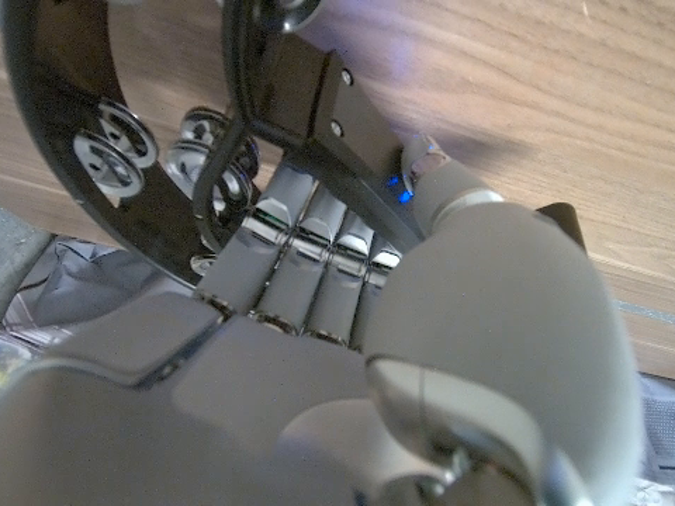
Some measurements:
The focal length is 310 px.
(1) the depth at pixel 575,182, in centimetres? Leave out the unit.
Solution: 20.0
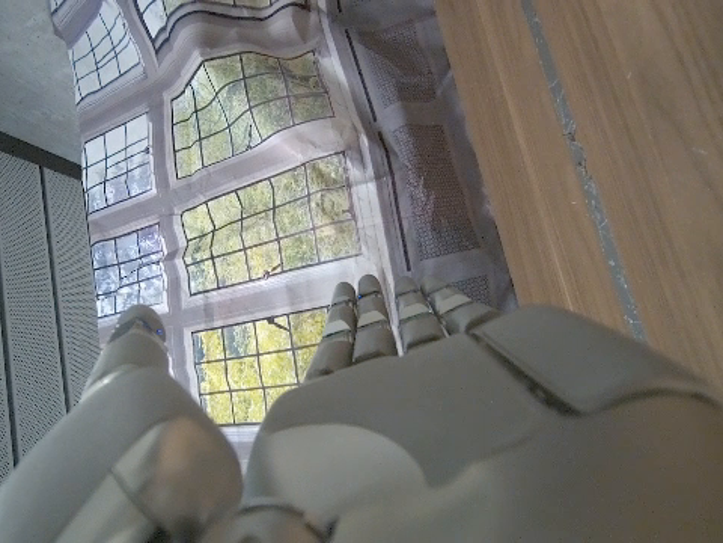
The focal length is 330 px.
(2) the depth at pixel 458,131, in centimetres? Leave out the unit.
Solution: 60.1
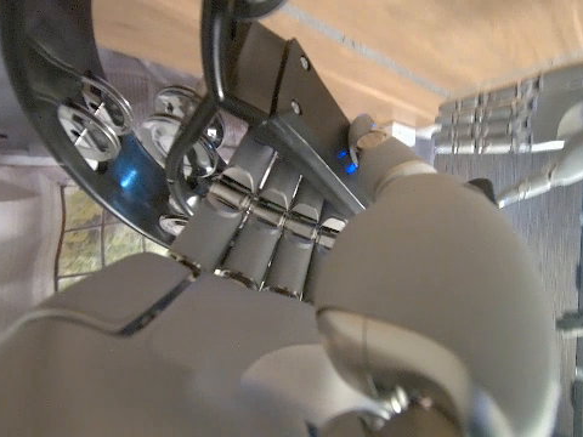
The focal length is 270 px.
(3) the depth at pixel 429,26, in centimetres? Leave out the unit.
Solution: 45.9
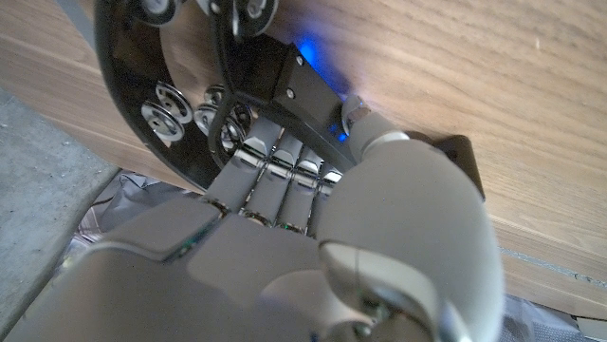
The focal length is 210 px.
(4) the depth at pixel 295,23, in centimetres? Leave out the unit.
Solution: 11.6
